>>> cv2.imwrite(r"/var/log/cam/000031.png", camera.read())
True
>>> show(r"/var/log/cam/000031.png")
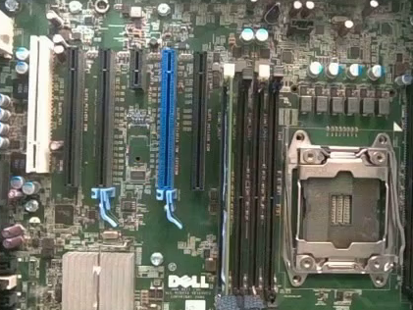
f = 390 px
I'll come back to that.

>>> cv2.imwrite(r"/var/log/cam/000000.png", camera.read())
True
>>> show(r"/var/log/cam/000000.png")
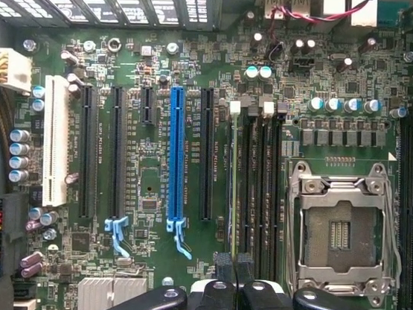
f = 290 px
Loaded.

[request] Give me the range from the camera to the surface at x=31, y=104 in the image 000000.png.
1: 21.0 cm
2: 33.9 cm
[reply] 1
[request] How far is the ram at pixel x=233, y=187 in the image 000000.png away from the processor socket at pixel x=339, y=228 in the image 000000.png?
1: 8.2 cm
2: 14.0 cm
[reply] 1
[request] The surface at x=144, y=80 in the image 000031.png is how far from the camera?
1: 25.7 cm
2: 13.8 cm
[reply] 1
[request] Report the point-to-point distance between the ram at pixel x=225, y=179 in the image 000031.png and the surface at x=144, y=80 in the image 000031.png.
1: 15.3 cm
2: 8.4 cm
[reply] 2
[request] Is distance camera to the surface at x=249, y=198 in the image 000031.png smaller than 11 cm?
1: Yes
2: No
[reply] 2
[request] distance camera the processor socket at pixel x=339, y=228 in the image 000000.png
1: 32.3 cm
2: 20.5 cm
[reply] 2
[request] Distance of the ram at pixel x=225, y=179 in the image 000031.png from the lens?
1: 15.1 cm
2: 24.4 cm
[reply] 2
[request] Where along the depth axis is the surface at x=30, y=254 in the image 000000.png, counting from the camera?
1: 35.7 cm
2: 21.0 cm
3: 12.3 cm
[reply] 2
